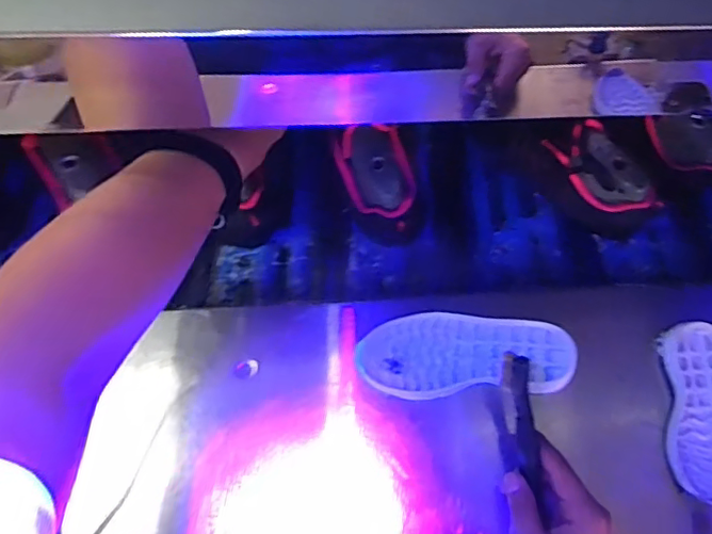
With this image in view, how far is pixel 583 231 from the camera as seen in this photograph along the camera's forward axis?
2.153ft

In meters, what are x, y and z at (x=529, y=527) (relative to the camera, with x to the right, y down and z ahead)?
(0.142, 0.207, 0.484)

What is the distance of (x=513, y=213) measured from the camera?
0.69 metres

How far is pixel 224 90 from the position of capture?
70.5 cm

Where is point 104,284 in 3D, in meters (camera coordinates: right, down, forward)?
(-0.142, 0.007, 0.387)

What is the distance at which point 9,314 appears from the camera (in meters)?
0.35

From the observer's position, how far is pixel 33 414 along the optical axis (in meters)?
0.34

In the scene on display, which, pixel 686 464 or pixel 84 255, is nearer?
pixel 84 255

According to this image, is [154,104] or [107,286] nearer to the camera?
[107,286]

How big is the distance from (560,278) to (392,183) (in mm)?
231

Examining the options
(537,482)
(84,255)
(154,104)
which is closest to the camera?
(84,255)

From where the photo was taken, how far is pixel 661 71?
2.197 ft

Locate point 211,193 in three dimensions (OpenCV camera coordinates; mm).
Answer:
(-104, -58, 473)

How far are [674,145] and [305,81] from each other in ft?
1.44

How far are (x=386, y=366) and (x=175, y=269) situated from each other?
0.761 ft

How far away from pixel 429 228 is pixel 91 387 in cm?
40.8

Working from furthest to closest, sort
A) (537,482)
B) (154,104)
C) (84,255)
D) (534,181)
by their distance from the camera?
(534,181) → (537,482) → (154,104) → (84,255)

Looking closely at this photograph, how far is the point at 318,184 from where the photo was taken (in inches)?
27.92

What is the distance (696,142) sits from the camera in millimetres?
594

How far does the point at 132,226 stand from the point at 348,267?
0.997ft

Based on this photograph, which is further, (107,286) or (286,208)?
(286,208)

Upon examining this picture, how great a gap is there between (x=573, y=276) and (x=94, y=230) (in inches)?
19.01

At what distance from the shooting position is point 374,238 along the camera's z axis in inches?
27.20
